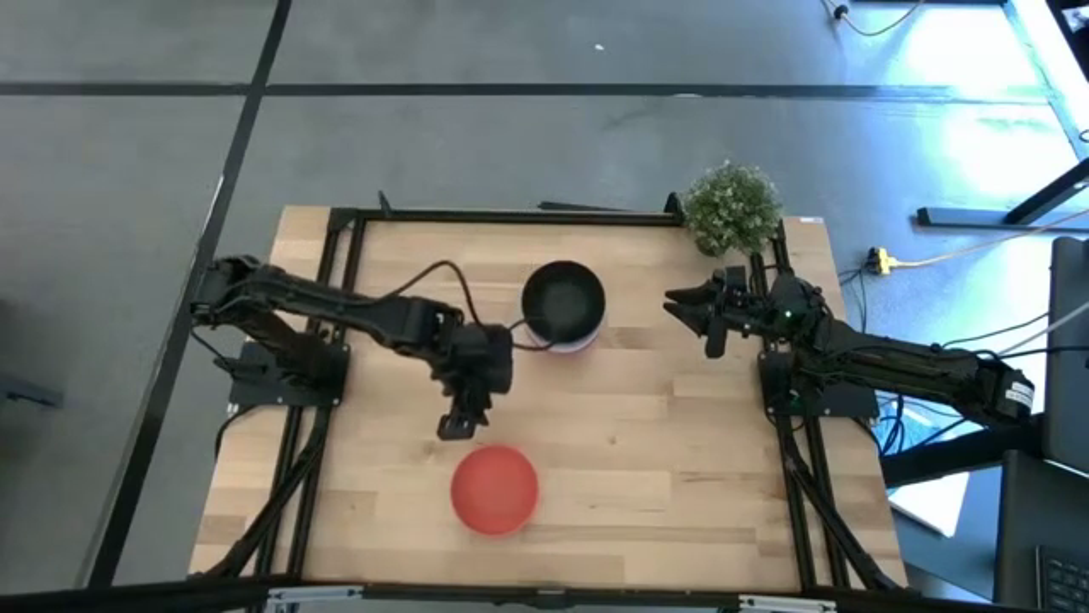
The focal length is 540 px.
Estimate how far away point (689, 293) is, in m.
0.934
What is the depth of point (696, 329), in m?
0.900
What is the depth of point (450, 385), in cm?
81.3
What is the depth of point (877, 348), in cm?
81.1
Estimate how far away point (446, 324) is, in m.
0.744
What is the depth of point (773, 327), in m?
0.872
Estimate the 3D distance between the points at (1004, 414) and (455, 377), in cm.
76.9
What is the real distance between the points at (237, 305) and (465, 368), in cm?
30.6
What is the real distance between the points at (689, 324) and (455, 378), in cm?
39.5
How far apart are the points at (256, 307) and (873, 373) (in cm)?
90.9
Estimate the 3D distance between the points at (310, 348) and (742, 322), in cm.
71.6
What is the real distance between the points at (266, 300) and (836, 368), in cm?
85.9
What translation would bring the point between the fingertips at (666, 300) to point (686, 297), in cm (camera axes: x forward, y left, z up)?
0.9, -3.7, 0.6
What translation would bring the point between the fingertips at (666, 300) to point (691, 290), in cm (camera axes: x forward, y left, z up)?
0.6, -4.5, 1.8
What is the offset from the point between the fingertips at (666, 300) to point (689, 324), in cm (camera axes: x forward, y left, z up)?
-2.7, -3.4, -4.0
